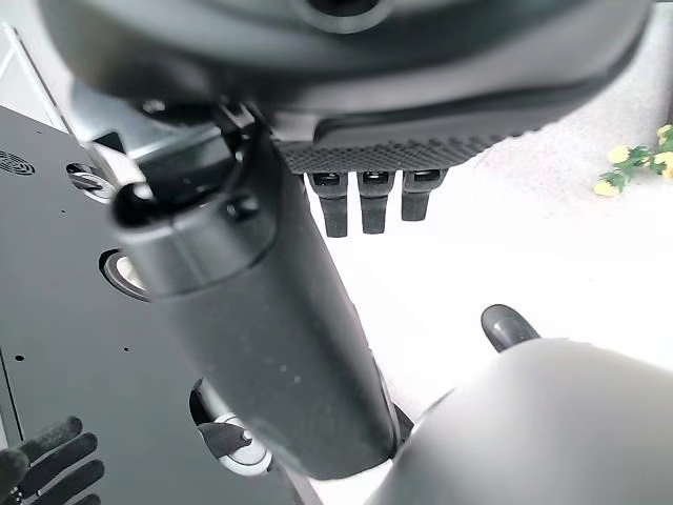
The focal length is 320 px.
Of the two, the point at (x=392, y=237) and the point at (x=391, y=417), the one nearest the camera is the point at (x=391, y=417).
Of the point at (x=659, y=197) and the point at (x=231, y=406), the one with the larger depth is the point at (x=659, y=197).
Taking depth into account, the point at (x=563, y=175) and the point at (x=391, y=417) are 0.58 metres apart.
